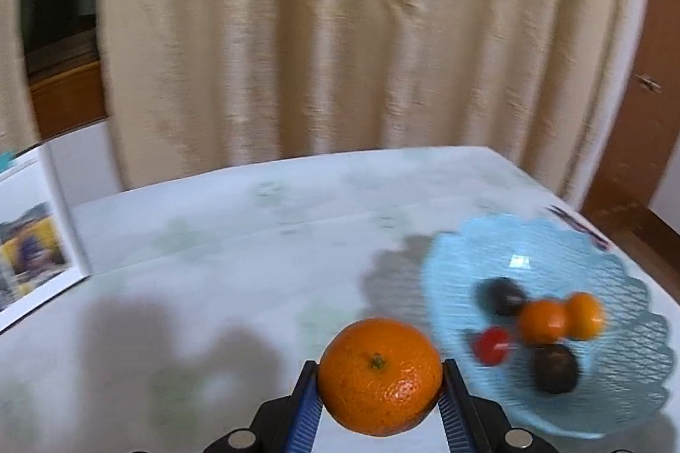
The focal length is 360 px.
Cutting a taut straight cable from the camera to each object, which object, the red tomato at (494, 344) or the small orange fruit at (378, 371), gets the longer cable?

the red tomato

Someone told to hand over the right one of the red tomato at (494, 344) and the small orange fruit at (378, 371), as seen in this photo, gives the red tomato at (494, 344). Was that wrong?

no

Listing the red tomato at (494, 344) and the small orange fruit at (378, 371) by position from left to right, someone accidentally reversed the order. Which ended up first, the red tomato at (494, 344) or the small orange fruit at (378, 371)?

the red tomato

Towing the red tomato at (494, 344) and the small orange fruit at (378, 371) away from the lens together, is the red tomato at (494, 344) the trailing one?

no

